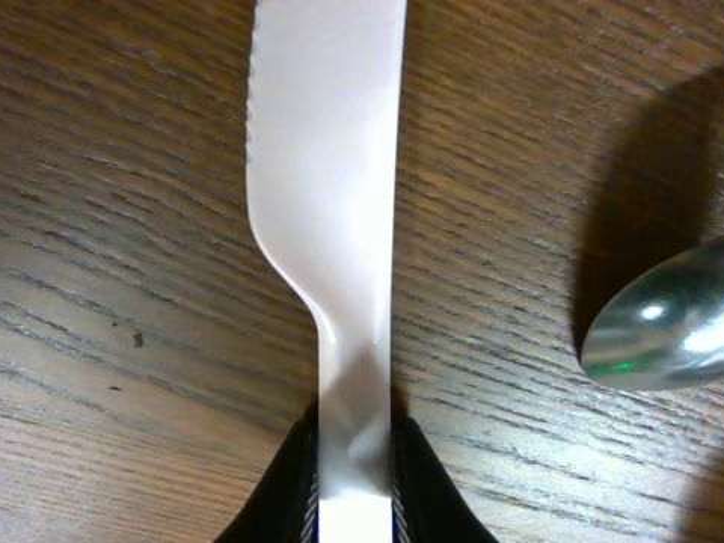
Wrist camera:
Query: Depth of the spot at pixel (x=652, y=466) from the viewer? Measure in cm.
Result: 10.2
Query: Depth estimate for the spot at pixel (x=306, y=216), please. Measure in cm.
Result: 7.8
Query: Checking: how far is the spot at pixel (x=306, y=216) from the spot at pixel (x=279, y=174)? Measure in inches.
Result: 0.3
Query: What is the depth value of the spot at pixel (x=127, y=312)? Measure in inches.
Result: 3.4
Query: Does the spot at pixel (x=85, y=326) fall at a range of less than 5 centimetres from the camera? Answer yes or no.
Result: No
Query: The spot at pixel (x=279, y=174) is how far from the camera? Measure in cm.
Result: 7.6
